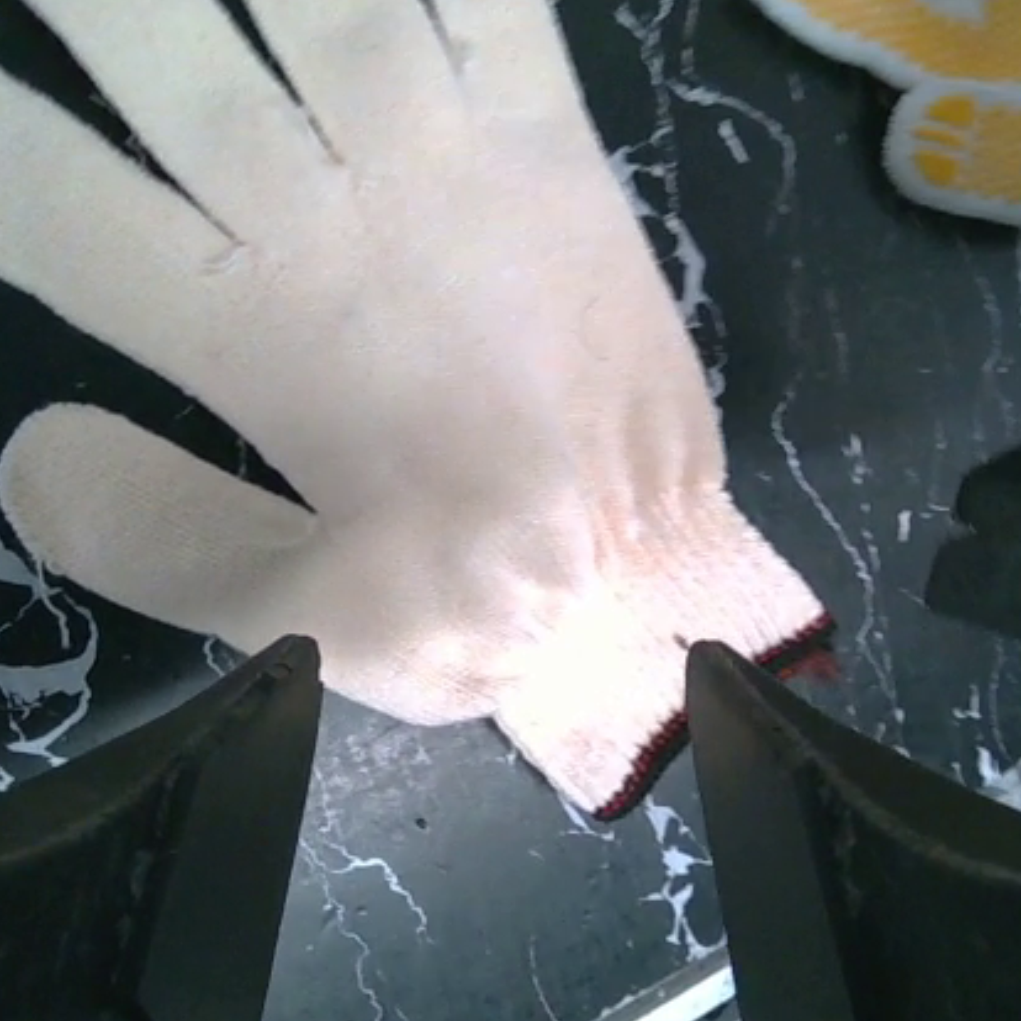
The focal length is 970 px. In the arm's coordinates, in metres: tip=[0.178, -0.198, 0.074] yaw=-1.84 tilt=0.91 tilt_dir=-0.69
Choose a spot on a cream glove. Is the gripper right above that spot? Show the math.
Cream glove: at (403, 358)
Spot straight below the gripper: (382, 614)
Offset right in the picture ≈ 0.004 m
Offset up in the picture ≈ 0.052 m
Picture right, in the arm's axes = (cos(yaw), sin(yaw)) = (cos(-1.84), sin(-1.84)) = (-0.266, -0.964)
Picture up, in the arm's axes = (-sin(yaw), cos(yaw)) = (0.964, -0.266)
Move = offset right × picture right + offset up × picture up = 0.004 × (-0.266, -0.964) + 0.052 × (0.964, -0.266) = (0.049, -0.018) m
Target = tip + move = (0.178, -0.198) + (0.049, -0.018) = (0.227, -0.216) m
Length of the move = √(0.049² + (-0.018)²) = 0.052 m
Lined up (within 0.02 m)? 0.052 ≥ 0.02, so no
